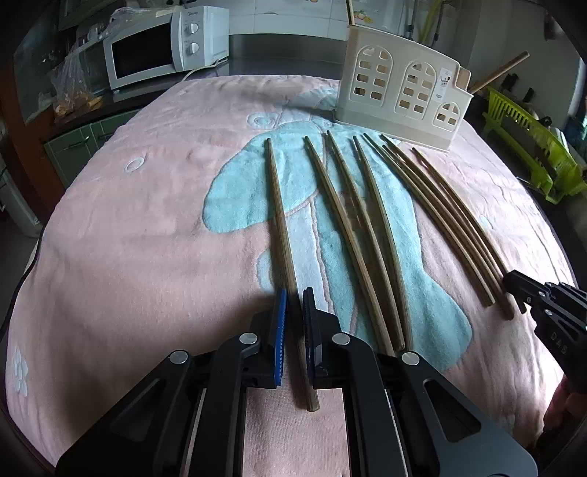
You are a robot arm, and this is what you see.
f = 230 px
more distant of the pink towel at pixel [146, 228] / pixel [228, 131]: Pixel [228, 131]
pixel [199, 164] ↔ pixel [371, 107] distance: 22.3 cm
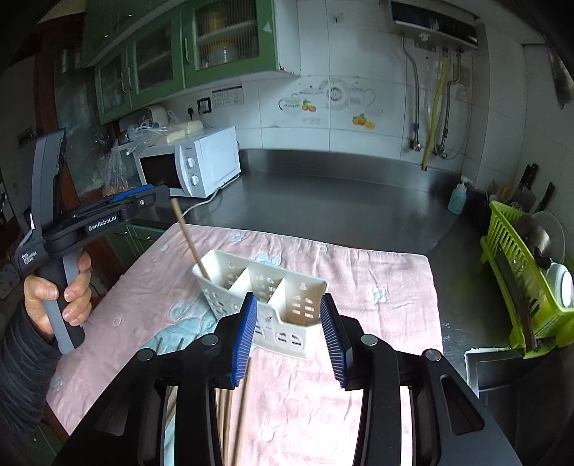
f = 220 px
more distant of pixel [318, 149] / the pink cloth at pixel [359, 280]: Pixel [318, 149]
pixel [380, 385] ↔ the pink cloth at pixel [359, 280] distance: 43.2 cm
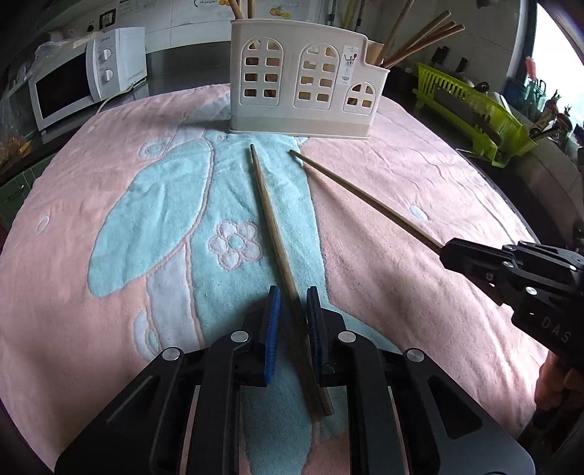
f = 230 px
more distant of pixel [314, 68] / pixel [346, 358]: Pixel [314, 68]
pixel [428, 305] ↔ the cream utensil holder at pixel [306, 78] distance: 24.9 cm
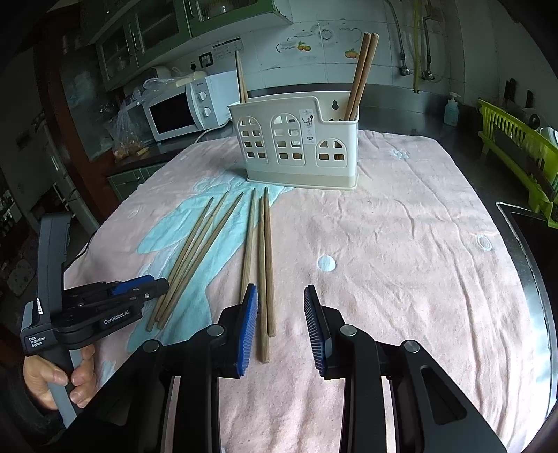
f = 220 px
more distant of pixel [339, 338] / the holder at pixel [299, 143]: The holder at pixel [299, 143]
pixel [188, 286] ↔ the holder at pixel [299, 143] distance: 24.0 cm
